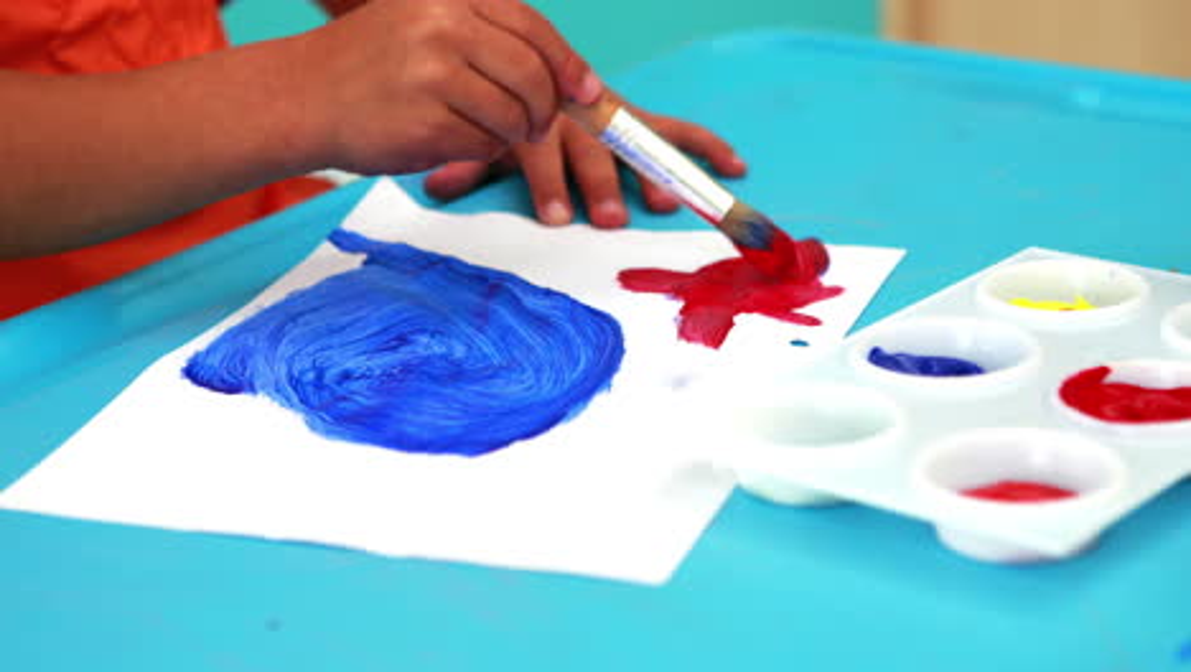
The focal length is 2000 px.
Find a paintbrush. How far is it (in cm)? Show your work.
Location: (698, 189)
Opposite edges: (571, 103), (818, 276)
Size in pixels = √((818 − 571)² + (276 − 103)²) = 302 px
Real size ≈ 10.5 cm
Distance from the camera = focal length × real size ÷ size in pixels = 2000 × 10.5 ÷ 302 = 69.5 cm
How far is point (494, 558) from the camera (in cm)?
54.5
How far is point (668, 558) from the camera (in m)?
0.540
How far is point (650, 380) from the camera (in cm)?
62.8
